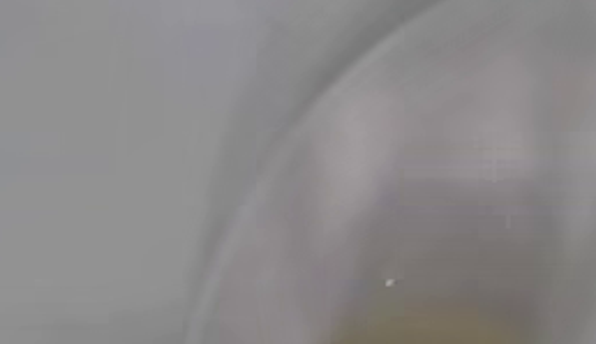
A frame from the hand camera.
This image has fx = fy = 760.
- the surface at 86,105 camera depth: 27.6 cm
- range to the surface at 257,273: 24.0 cm
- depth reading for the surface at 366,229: 24.5 cm
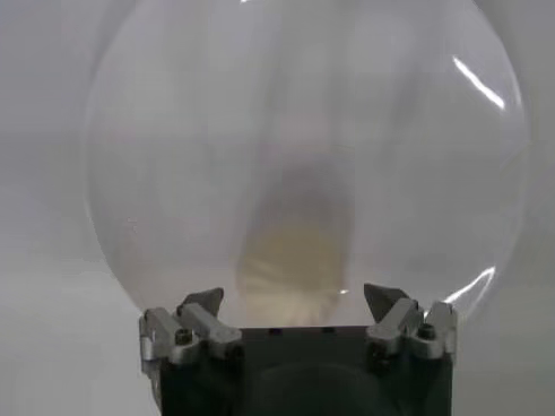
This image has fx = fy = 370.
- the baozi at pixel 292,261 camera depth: 28.3 cm
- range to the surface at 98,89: 25.3 cm
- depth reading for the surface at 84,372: 28.4 cm
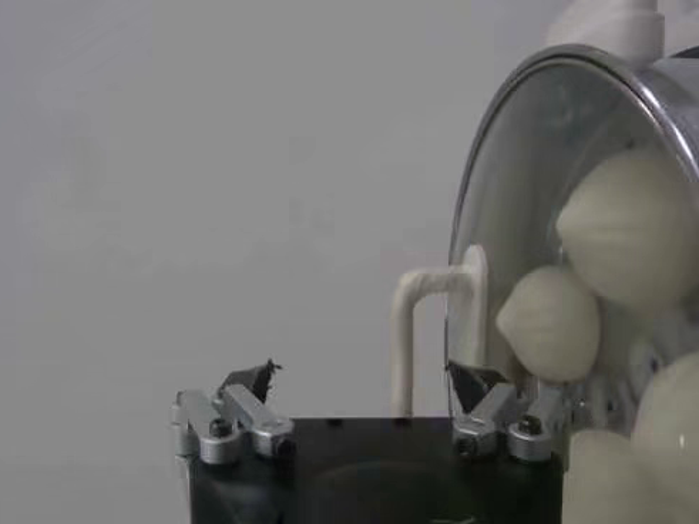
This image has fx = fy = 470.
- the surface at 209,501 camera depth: 13.4 cm
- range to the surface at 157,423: 52.1 cm
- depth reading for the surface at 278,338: 53.2 cm
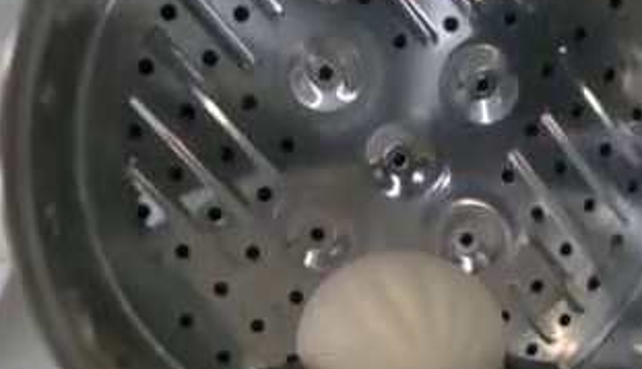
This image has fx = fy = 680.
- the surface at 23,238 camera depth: 24.0 cm
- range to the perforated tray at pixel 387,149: 31.4 cm
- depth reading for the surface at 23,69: 23.2 cm
